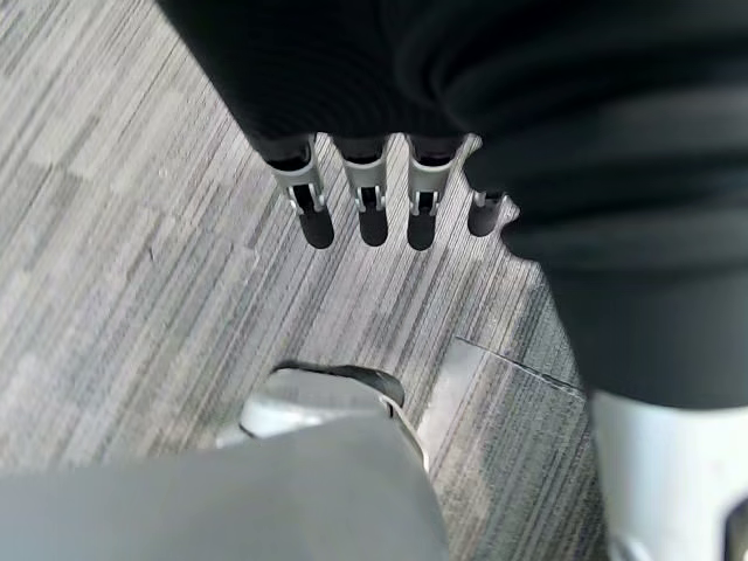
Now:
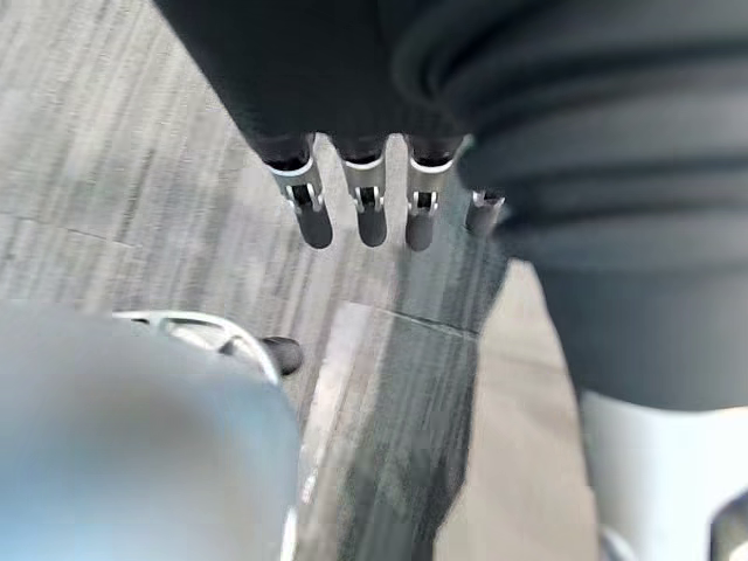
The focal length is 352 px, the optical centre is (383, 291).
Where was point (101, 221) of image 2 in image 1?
[234, 225]
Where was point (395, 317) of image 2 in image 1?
[515, 368]
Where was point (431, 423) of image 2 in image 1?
[544, 506]
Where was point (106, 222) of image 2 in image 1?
[239, 227]
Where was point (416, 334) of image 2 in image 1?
[537, 393]
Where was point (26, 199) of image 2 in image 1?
[172, 196]
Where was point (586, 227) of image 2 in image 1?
on the gripper
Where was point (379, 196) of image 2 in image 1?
on the gripper
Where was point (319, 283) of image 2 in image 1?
[435, 317]
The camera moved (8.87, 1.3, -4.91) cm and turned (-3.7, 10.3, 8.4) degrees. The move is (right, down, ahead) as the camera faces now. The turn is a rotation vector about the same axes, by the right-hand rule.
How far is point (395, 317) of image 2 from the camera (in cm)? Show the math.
Match in image 1: (515, 368)
Lens distortion: small
Corrected for the turn = (515, 368) rotated by (3.7, -10.3, -8.4) degrees = (453, 327)
Shift in x = 453 − 395 = 58 px
Pixels from centre = 453 − 383 = 70 px
Depth = (focal length × move right − pixels from centre × move ahead) ÷ shift = (352 × 8.87 − 70 × (-4.91)) ÷ 58 = (3122.24 − (-343.7)) ÷ 58 = 3465.94 ÷ 58 = 59.8 cm
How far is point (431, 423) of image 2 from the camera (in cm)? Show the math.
Match in image 1: (544, 506)
Lens distortion: small
Corrected for the turn = (544, 506) rotated by (3.7, -10.3, -8.4) degrees = (493, 444)
Shift in x = 493 − 431 = 62 px
Pixels from centre = 493 − 383 = 110 px
Depth = (focal length × move right − pixels from centre × move ahead) ÷ shift = (352 × 8.87 − 110 × (-4.91)) ÷ 62 = (3122.24 − (-540.1)) ÷ 62 = 3662.34 ÷ 62 = 59.1 cm
